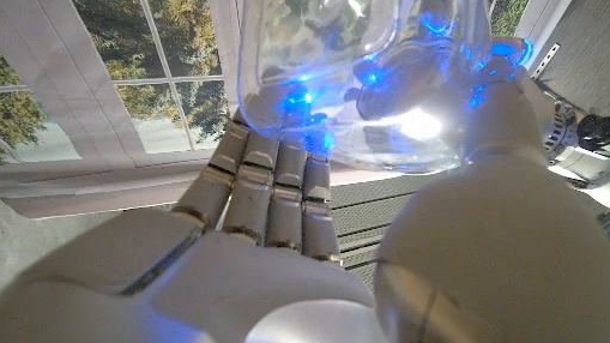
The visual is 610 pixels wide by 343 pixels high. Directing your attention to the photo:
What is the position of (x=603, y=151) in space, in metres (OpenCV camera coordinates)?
(0.245, -0.015, 0.199)

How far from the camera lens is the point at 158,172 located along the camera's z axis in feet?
2.698

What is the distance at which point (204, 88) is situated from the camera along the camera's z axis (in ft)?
2.271

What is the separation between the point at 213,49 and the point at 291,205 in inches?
24.43

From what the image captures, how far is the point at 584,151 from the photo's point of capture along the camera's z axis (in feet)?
0.694

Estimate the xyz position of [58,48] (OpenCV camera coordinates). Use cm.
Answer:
(-47.8, -22.0, 58.5)

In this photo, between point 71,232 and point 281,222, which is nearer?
point 281,222

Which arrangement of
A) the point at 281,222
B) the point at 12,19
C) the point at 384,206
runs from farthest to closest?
the point at 384,206 → the point at 12,19 → the point at 281,222

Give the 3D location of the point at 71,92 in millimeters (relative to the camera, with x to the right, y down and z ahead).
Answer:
(-503, -155, 643)

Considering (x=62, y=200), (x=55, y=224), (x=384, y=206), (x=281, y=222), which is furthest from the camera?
(x=384, y=206)

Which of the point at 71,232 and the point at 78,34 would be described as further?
the point at 71,232

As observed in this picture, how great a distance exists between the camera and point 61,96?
64.4 cm

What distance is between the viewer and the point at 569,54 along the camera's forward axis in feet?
4.483

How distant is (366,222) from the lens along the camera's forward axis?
5.563 feet

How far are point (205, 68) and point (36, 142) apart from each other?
0.433 m

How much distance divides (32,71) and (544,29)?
135.3 cm

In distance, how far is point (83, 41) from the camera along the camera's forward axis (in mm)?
585

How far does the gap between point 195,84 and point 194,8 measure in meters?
0.156

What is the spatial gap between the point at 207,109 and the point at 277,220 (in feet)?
2.256

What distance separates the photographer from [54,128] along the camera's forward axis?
68.9cm

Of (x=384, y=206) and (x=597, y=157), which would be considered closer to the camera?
(x=597, y=157)

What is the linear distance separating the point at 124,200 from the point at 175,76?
0.423m

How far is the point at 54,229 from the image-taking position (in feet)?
3.363
